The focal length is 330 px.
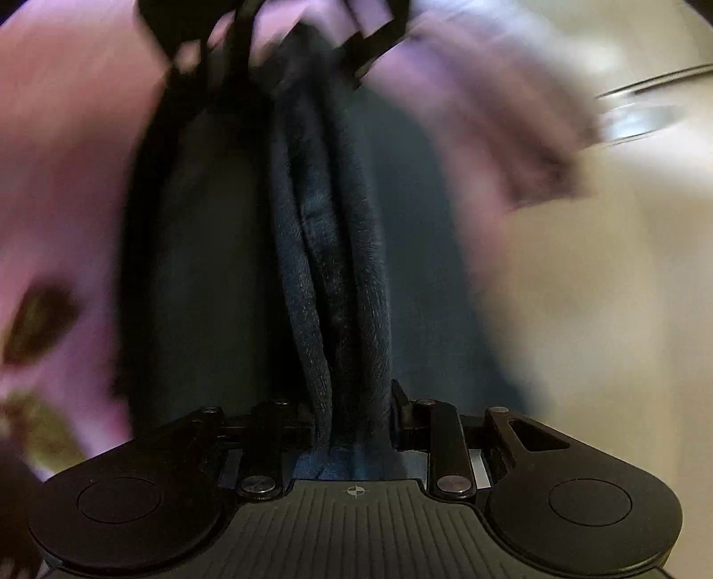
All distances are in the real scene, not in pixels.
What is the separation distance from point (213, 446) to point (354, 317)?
0.06 m

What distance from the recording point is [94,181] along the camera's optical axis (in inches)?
5.20

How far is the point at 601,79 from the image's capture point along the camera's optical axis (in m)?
0.43

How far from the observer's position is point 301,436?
88 millimetres

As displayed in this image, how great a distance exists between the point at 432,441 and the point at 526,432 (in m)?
0.03

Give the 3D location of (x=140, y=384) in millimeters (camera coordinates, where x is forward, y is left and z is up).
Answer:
(129, 104, -35)

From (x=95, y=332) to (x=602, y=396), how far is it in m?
0.41

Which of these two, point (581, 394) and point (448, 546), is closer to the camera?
point (448, 546)

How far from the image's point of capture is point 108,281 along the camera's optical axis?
132 millimetres

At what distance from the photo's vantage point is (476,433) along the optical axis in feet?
0.28

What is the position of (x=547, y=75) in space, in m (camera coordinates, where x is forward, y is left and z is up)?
(0.435, -0.353, 0.442)

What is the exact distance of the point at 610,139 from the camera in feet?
1.50

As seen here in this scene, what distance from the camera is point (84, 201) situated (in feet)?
0.42

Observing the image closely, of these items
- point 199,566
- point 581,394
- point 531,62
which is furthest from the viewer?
point 531,62

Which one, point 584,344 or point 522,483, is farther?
point 584,344

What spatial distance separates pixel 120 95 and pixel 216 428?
0.23m

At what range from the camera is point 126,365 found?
5.07 inches

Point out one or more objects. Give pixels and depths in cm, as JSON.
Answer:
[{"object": "jeans", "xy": [329, 267], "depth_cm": 11.0}]
